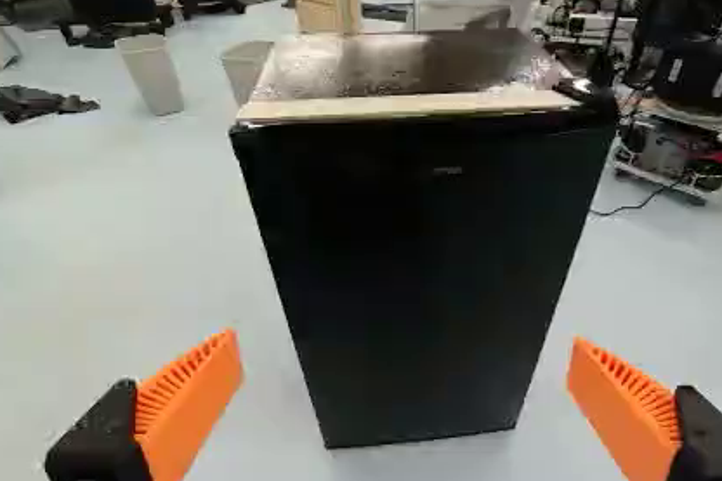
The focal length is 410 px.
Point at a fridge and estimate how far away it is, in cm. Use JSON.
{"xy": [419, 273], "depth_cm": 64.2}
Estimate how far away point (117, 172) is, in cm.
203.5
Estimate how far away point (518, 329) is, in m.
0.763
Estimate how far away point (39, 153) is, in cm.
220.8
